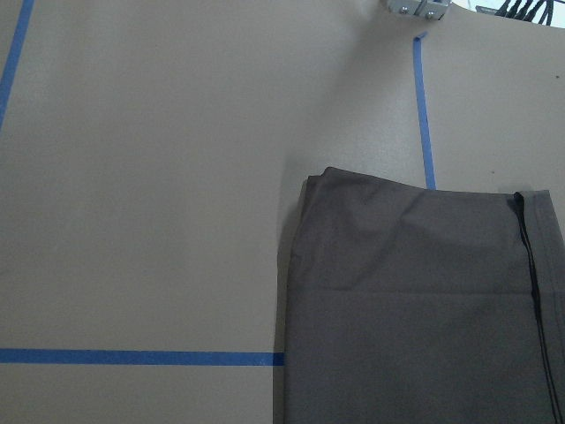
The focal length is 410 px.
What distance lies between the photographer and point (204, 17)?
42.0 cm

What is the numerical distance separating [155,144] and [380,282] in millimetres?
234

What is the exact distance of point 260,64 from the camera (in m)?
0.415

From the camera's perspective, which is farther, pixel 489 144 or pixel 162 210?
pixel 489 144

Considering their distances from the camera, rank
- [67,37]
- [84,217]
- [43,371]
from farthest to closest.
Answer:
[67,37] > [84,217] > [43,371]

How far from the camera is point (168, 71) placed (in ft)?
1.286

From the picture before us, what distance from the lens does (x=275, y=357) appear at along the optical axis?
0.330 meters

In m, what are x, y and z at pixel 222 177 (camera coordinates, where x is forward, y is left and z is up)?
(0.369, 0.054, 0.034)

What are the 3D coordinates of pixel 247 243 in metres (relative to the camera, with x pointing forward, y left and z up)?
(0.355, 0.030, -0.025)

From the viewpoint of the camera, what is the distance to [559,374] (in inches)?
14.58

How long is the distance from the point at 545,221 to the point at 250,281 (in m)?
0.311

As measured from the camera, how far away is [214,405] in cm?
31.0

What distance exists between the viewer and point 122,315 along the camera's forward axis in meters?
0.317

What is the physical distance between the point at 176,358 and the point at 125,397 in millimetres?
44

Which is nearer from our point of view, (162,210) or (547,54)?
(162,210)

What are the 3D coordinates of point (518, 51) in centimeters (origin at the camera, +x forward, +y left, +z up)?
(49.2, -28.4, 19.6)

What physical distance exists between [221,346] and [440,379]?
0.187 meters

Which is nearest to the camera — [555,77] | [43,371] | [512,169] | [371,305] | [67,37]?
[43,371]

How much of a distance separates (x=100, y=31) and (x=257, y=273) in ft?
0.904

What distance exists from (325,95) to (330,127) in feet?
0.119

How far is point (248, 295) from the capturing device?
13.42 inches

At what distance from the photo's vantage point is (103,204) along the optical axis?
34.1 cm

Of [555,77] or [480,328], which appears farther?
[555,77]
